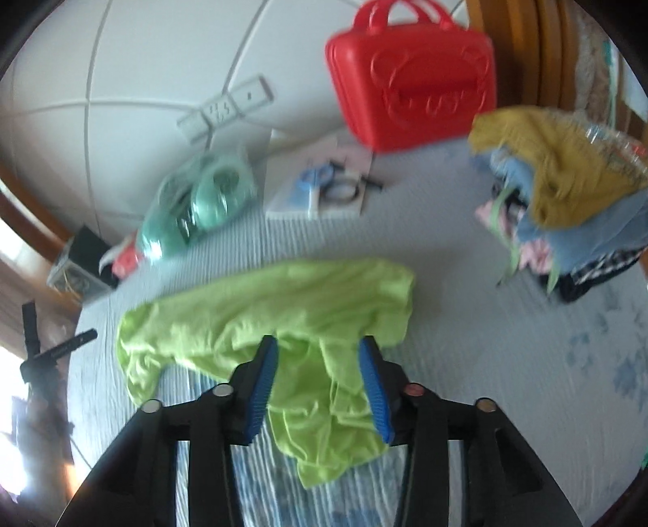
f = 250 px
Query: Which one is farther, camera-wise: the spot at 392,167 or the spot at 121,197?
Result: The spot at 121,197.
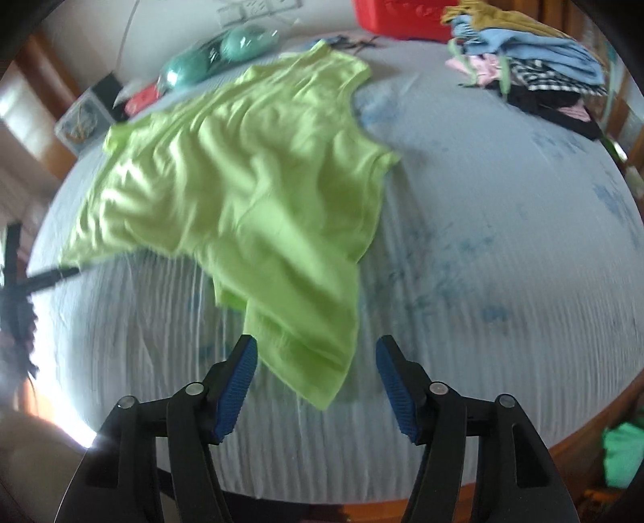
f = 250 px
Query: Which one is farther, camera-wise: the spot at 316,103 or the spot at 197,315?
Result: The spot at 316,103.
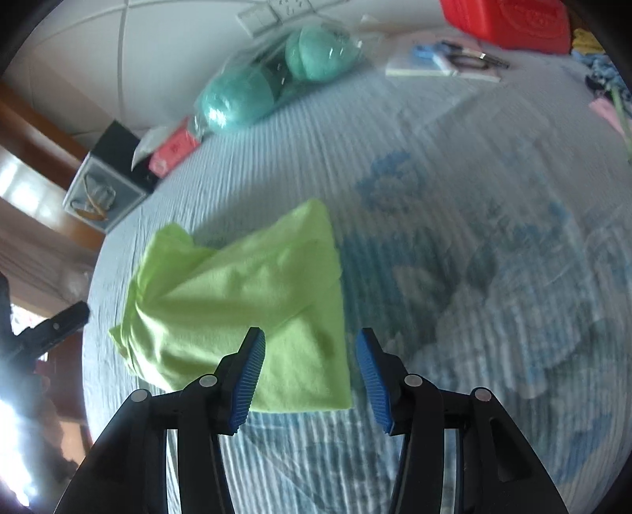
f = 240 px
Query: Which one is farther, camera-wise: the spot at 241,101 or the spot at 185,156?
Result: The spot at 185,156.
